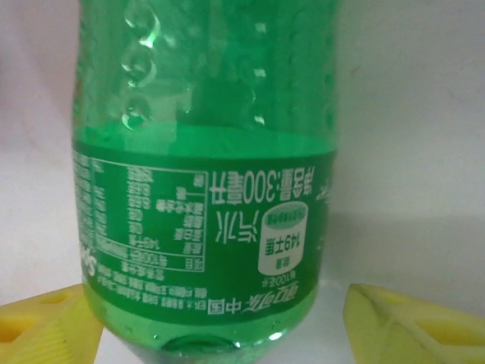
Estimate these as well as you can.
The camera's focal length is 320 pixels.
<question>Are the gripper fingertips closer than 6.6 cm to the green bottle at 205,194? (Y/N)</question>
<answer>Y.</answer>
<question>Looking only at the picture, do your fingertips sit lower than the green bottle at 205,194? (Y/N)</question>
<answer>Y.</answer>
